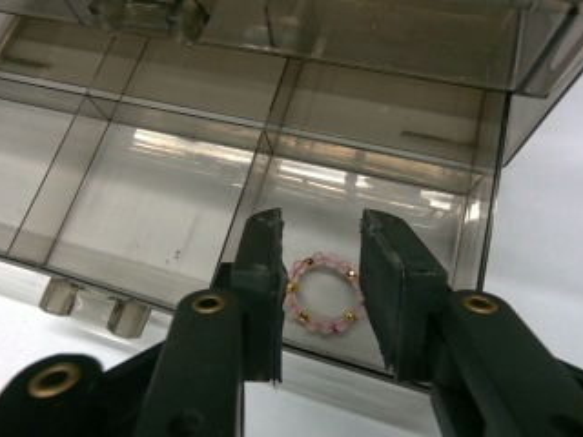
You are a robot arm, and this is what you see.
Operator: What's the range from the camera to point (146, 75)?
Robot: 17.3 cm
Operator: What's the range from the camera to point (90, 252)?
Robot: 14.8 cm
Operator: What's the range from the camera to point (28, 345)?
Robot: 13.8 cm
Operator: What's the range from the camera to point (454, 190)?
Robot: 14.1 cm
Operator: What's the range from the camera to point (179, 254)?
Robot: 14.4 cm
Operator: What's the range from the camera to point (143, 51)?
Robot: 17.8 cm
